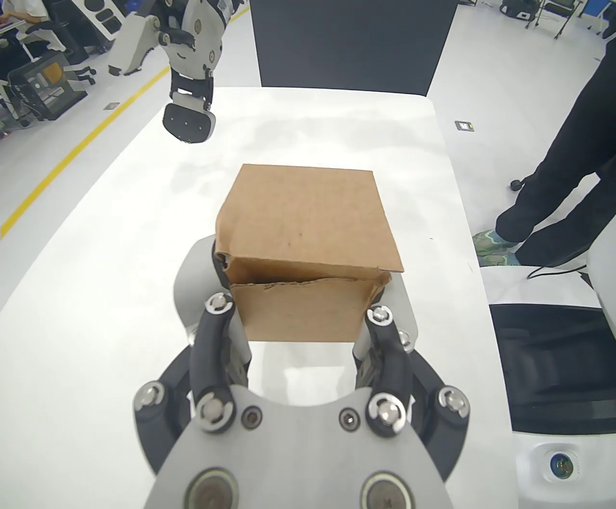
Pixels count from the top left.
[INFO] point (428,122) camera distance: 0.433m.
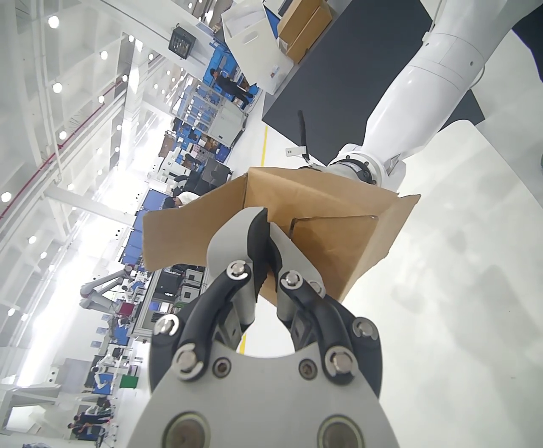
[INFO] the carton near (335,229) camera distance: 0.127m.
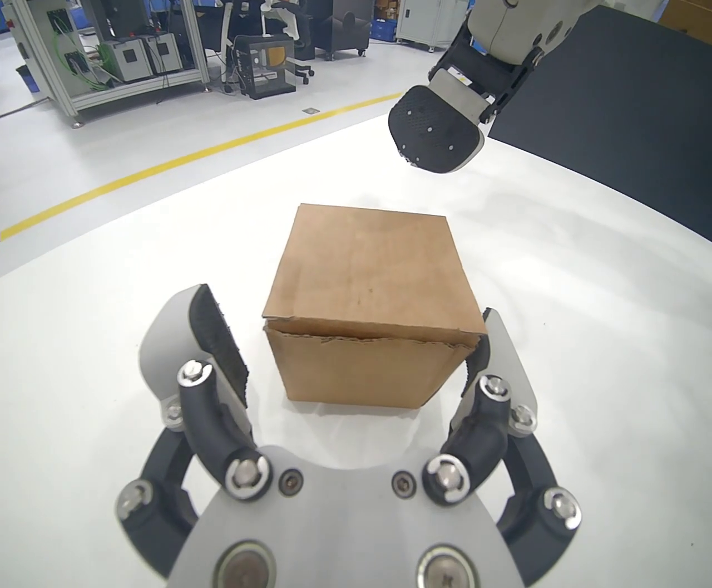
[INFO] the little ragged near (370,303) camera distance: 0.099m.
